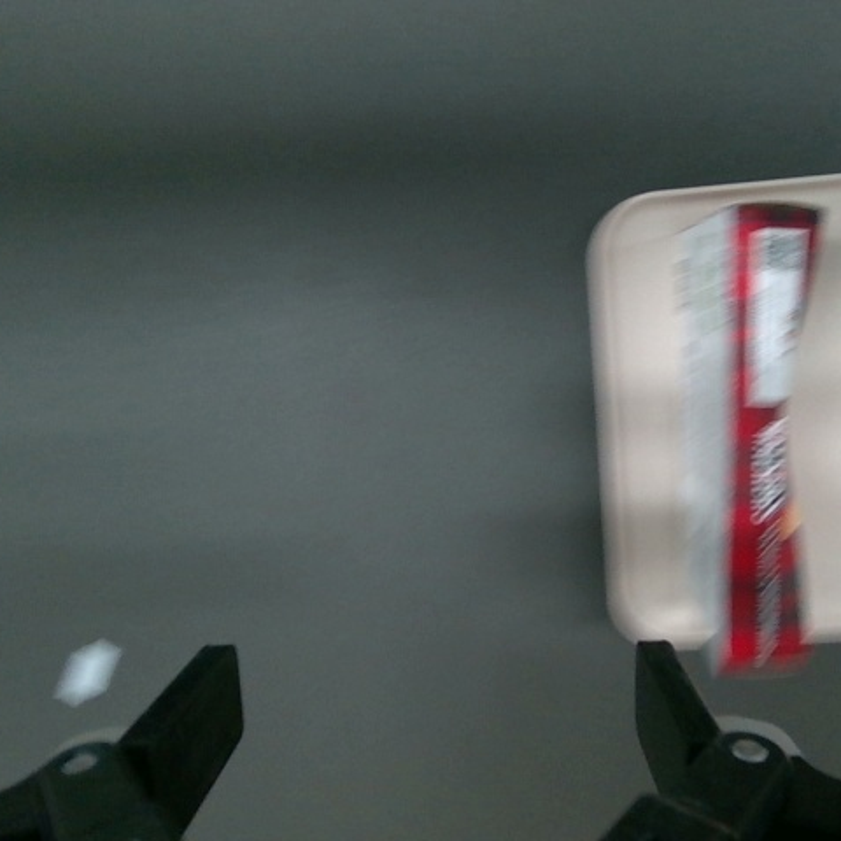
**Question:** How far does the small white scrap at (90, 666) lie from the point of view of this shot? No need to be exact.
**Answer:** The small white scrap at (90, 666) has a depth from the camera of 45 cm.

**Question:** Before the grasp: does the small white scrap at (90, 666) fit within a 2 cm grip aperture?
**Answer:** No

